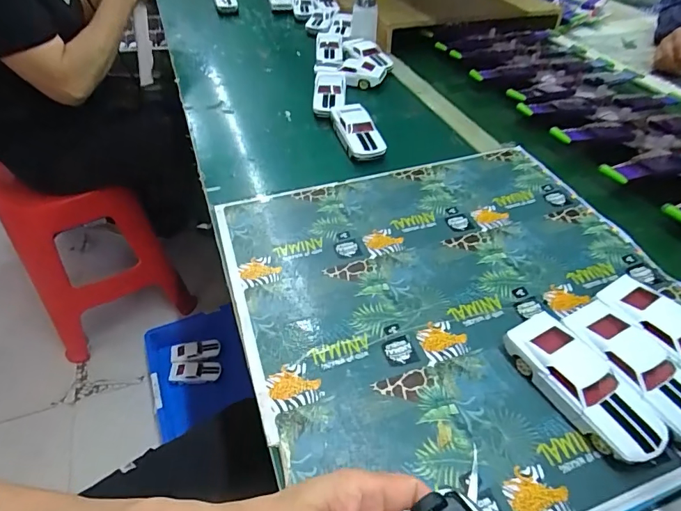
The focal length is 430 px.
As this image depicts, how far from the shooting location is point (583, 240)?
1.636 feet

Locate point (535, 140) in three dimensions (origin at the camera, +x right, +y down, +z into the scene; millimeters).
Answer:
(330, -194, 721)

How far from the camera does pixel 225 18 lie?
114.5 cm

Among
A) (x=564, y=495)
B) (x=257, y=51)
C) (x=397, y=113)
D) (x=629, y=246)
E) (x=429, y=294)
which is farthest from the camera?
(x=257, y=51)

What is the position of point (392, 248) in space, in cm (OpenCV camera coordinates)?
(5.9, -0.9, 48.9)

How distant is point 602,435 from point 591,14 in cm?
105.4

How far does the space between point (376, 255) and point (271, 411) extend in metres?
0.20

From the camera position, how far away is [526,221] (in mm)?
525

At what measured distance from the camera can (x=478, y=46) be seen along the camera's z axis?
2.916ft

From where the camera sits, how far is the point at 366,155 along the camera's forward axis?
60.5 centimetres

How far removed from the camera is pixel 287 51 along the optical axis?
941 mm

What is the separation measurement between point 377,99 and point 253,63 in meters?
0.33

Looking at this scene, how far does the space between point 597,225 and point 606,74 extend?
0.41 metres

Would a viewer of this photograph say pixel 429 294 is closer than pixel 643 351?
No

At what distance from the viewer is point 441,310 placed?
0.43m

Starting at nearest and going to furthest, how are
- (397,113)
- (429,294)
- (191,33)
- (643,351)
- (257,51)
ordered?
(643,351)
(429,294)
(397,113)
(257,51)
(191,33)

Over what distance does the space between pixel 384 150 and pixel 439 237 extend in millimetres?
171

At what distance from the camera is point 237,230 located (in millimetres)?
508

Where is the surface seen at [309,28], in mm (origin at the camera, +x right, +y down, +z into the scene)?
(-73, -536, 1000)

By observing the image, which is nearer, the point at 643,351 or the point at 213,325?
the point at 643,351

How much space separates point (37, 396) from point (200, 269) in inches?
42.65

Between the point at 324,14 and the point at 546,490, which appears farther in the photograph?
the point at 324,14

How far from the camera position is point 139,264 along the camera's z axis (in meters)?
1.16
